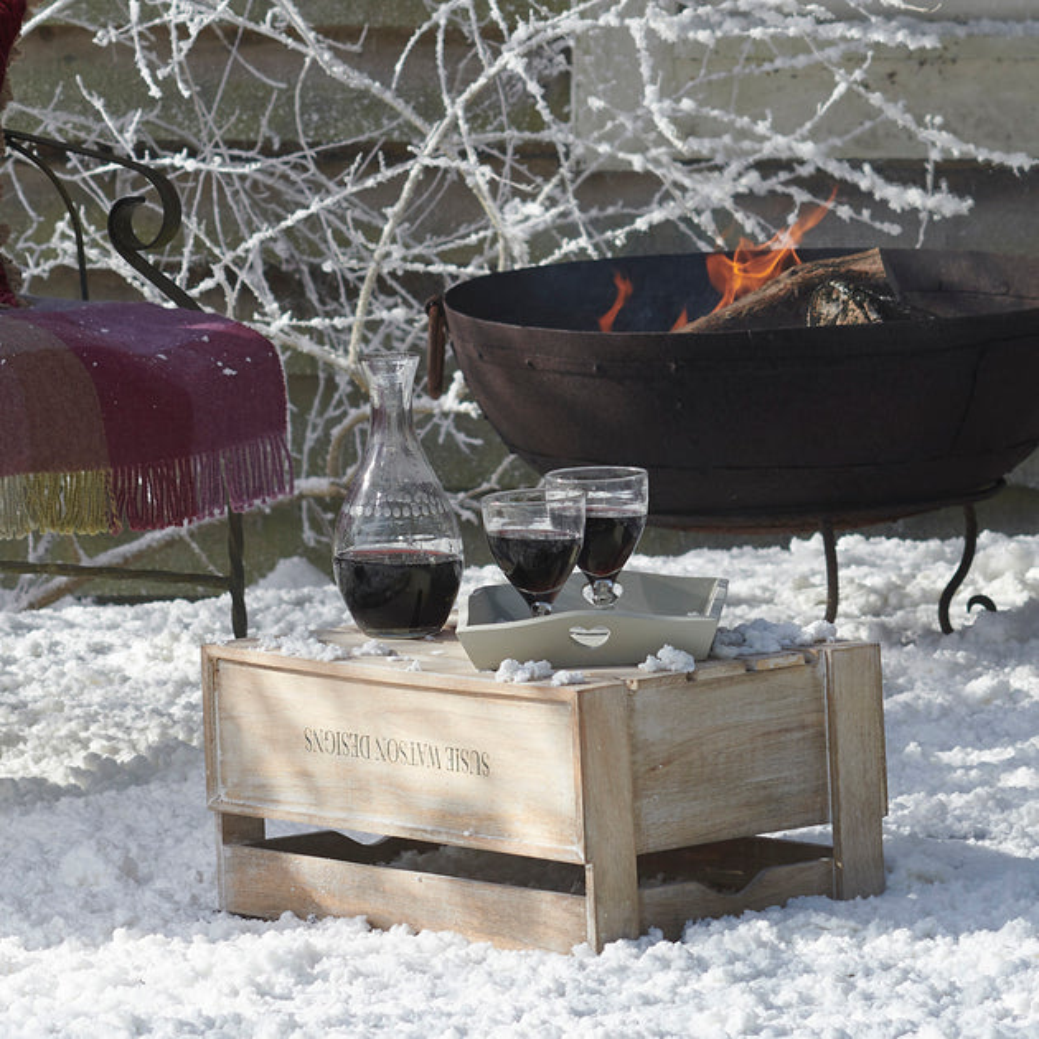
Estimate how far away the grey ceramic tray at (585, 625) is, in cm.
739.4
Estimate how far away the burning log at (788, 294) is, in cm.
842.1
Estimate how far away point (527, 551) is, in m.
7.421
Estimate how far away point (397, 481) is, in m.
7.509
